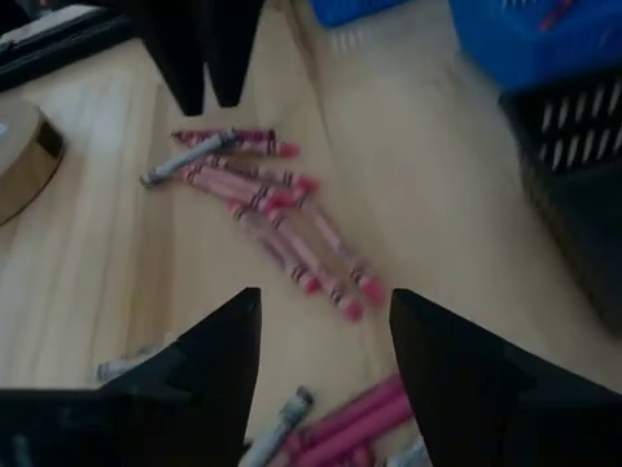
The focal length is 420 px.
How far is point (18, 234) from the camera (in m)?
0.33
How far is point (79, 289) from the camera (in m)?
0.27
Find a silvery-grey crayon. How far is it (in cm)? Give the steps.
Position in the image: (161, 174)
Endpoints: (143, 183), (232, 132)
Size in the image = sqrt((232 - 143)^2 + (183 - 132)^2) = 103 px
True size ≈ 7.5 cm
Depth = focal length * true size / size in the image = 420 * 7.5 / 103 = 30.6 cm
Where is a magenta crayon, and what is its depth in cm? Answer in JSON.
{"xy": [267, 238], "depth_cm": 23.9}
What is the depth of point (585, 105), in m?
0.18
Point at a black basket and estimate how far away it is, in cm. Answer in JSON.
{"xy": [607, 125], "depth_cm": 19.0}
